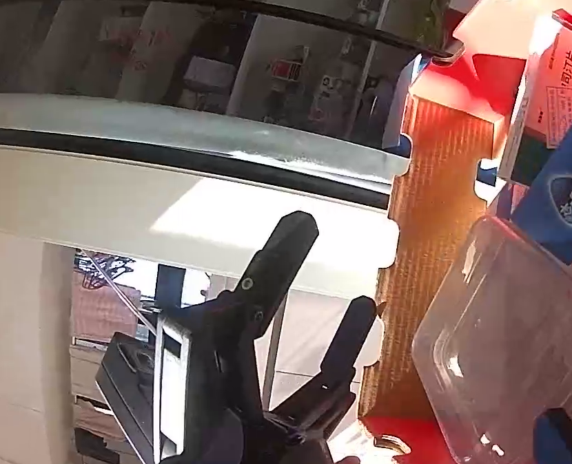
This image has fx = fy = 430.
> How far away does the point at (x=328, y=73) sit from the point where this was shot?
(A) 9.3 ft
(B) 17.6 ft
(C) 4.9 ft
C
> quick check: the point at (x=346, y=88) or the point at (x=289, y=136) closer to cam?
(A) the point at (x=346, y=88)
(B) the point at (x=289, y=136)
B
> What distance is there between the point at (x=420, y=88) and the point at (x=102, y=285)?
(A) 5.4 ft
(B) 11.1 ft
A
